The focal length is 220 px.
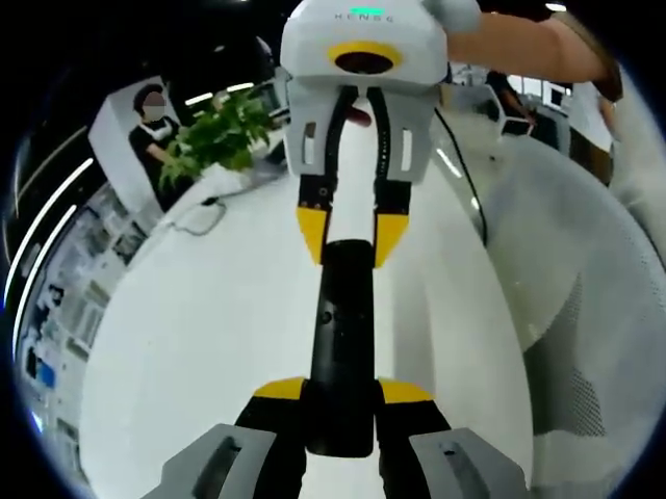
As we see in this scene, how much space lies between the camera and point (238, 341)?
276 mm

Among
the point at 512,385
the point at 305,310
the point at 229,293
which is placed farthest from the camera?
the point at 229,293

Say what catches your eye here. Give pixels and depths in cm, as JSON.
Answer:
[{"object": "black remote", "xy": [340, 343], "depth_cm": 12.2}, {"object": "white bench", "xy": [197, 343], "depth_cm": 28.9}]

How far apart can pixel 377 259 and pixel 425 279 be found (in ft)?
0.426

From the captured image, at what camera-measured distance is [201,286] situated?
37.3cm

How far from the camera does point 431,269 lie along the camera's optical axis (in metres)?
0.272

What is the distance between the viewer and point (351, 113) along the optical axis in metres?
0.144

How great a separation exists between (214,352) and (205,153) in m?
0.523

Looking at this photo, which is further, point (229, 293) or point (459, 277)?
point (229, 293)

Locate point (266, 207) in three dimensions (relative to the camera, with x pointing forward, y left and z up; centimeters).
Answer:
(48.7, 17.7, 12.8)

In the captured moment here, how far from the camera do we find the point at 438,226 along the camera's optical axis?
31.4cm

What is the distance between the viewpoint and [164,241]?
59.2cm

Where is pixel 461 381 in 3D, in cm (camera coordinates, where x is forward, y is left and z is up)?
(17.7, -12.2, -12.2)

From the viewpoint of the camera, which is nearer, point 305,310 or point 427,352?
point 427,352

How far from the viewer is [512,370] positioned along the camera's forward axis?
0.158 metres

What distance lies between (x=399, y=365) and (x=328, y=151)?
21.0cm

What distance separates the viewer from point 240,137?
491mm
